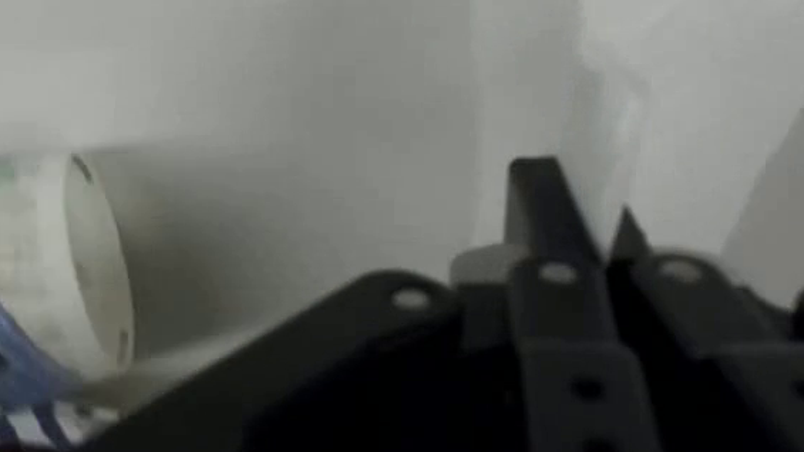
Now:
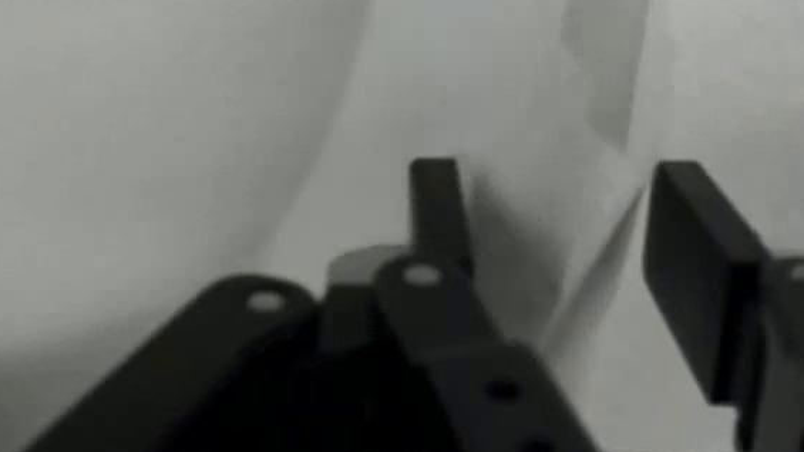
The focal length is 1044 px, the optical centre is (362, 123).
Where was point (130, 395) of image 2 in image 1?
on the gripper
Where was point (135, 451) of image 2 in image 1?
on the gripper
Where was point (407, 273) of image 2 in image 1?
on the gripper
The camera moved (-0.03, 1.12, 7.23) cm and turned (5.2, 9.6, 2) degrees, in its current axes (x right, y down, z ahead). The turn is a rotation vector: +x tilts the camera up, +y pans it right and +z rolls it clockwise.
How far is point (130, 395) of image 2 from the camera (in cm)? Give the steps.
In image 1: it moves with the camera, so can't triangulate
Depth ~ 10.2 cm
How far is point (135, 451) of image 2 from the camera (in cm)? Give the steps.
In image 1: it moves with the camera, so can't triangulate
Depth ~ 9.4 cm
